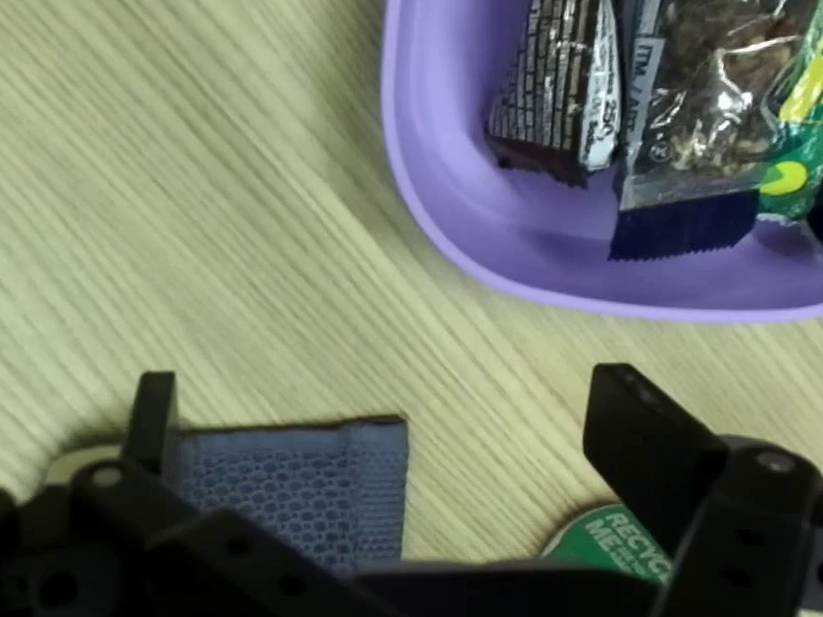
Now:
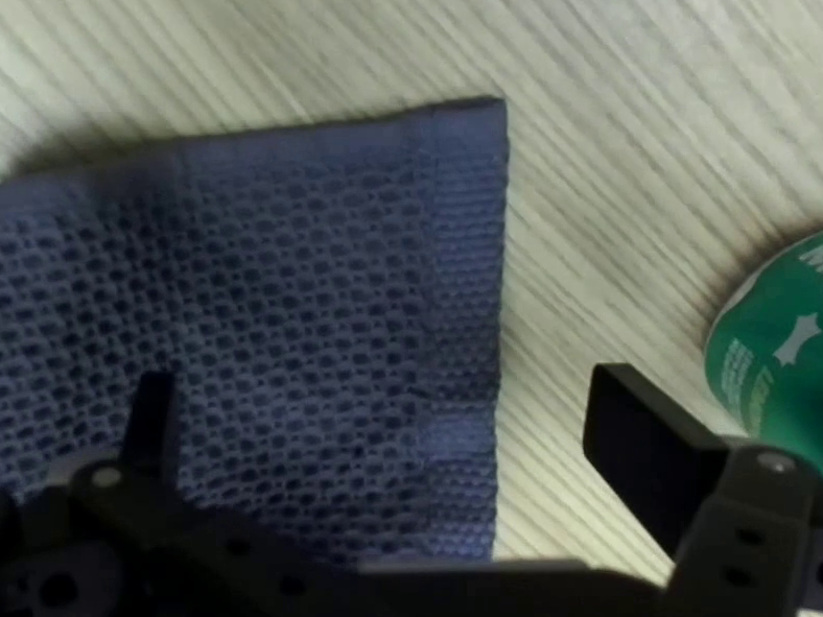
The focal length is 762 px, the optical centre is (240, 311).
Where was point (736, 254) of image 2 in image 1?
[550, 515]
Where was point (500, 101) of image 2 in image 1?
[404, 420]
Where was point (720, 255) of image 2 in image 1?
[540, 515]
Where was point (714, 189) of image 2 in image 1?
[535, 476]
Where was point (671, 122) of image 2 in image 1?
[507, 436]
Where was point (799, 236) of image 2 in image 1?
[587, 508]
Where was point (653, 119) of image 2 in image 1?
[496, 433]
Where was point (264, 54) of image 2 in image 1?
[256, 383]
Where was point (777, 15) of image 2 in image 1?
[565, 380]
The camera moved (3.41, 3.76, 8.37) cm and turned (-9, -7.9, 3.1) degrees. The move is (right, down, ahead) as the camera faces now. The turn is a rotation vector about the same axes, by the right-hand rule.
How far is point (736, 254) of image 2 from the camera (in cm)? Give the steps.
In image 1: (550, 515)
Lens distortion: small
With the camera's turn undone = (550, 515) rotated by (9, 7.9, -3.1) degrees = (678, 380)
Shift in y = 380 − 254 = 126 px
Pixels from centre = 380 − 311 = 69 px
Depth = (focal length × move down − pixels from centre × move ahead) ÷ shift = (762 × 3.76 − 69 × 8.37) ÷ 126 = (2865.12 − 577.53) ÷ 126 = 2287.59 ÷ 126 = 18.2 cm
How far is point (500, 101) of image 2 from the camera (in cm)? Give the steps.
In image 1: (404, 420)
Lens distortion: small
With the camera's turn undone = (404, 420) rotated by (9, 7.9, -3.1) degrees = (519, 289)
Shift in y = 289 − 101 = 188 px
Pixels from centre = 289 − 311 = -22 px
Depth = (focal length × move down − pixels from centre × move ahead) ÷ shift = (762 × 3.76 − (-22) × 8.37) ÷ 188 = (2865.12 − (-184.14)) ÷ 188 = 3049.26 ÷ 188 = 16.2 cm
